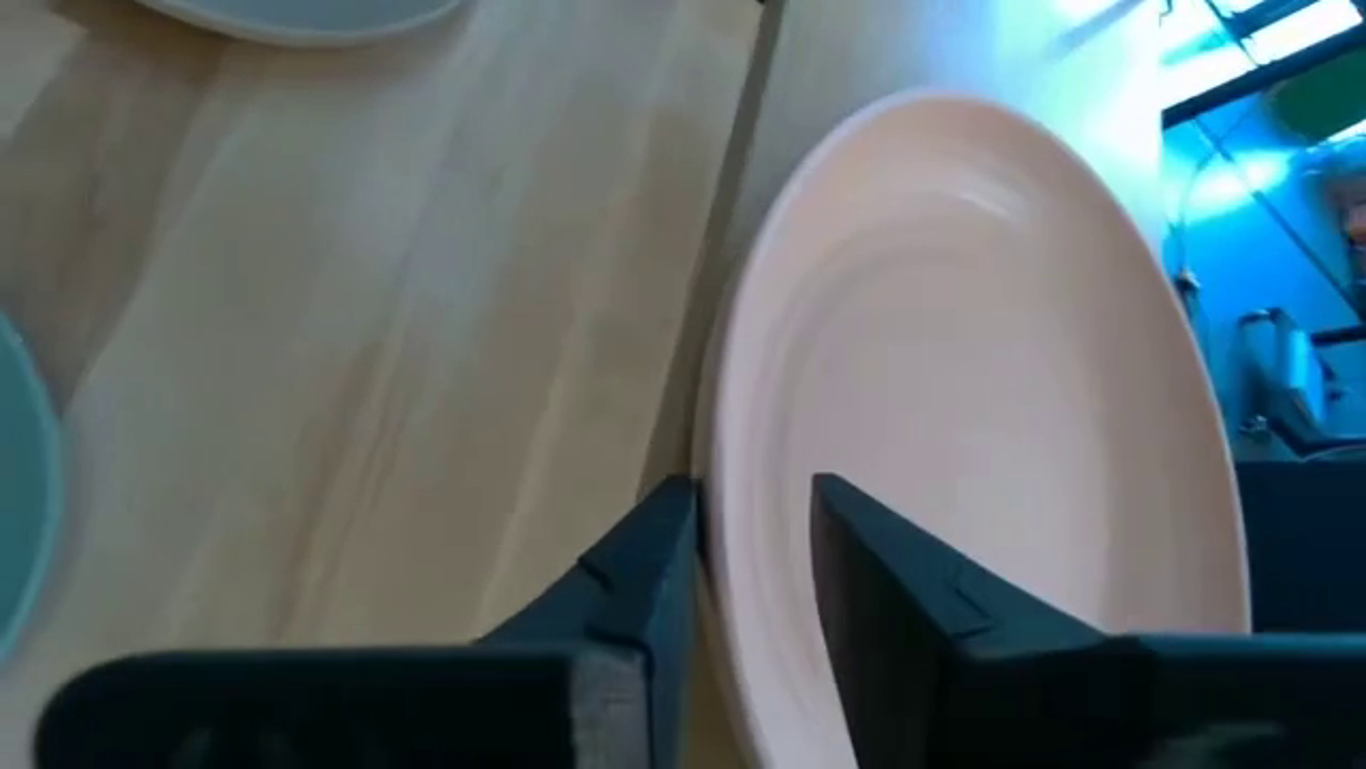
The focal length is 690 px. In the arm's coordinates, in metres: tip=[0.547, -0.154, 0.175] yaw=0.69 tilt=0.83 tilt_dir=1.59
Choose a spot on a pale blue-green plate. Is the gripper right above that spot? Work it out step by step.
Pale blue-green plate: at (30, 436)
Spot straight below the gripper: (449, 538)
Error right in the picture: about -0.115 m
Error up in the picture: about 0.022 m
Picture right, in the arm's axes = (cos(yaw), sin(yaw)) = (cos(0.69), sin(0.69)) = (0.771, 0.637)
Picture up, in the arm's axes = (-sin(yaw), cos(yaw)) = (-0.637, 0.771)
Move = error right * picture right + error up * picture up = -0.115 * (0.771, 0.637) + 0.022 * (-0.637, 0.771) = (-0.103, -0.056) m
New position = tip + move = (0.547, -0.154) + (-0.103, -0.056) = (0.444, -0.210) m
Distance to move = sqrt((-0.103)^2 + (-0.056)^2) = 0.117 m
Lined up (within 0.02 m)? 0.117 >= 0.02, so no
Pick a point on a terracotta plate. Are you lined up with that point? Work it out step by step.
Terracotta plate: at (961, 366)
Spot straight below the gripper: (449, 538)
Error right in the picture: about 0.088 m
Error up in the picture: about 0.042 m
Picture right, in the arm's axes = (cos(yaw), sin(yaw)) = (cos(0.69), sin(0.69)) = (0.771, 0.637)
Picture up, in the arm's axes = (-sin(yaw), cos(yaw)) = (-0.637, 0.771)
Move = error right * picture right + error up * picture up = 0.088 * (0.771, 0.637) + 0.042 * (-0.637, 0.771) = (0.041, 0.088) m
New position = tip + move = (0.547, -0.154) + (0.041, 0.088) = (0.588, -0.066) m
Distance to move = sqrt(0.041^2 + 0.088^2) = 0.097 m
Lined up (within 0.02 m)? 0.097 >= 0.02, so no
